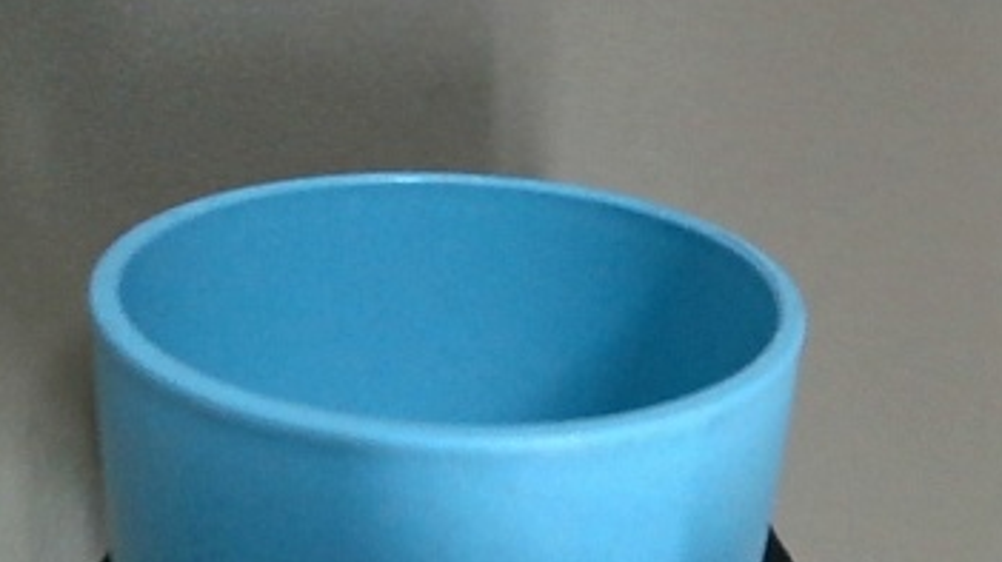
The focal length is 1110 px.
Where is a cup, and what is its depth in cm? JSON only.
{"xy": [438, 560], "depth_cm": 10.0}
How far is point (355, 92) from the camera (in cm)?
19.0
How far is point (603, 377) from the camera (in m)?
0.161
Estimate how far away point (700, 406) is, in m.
0.107
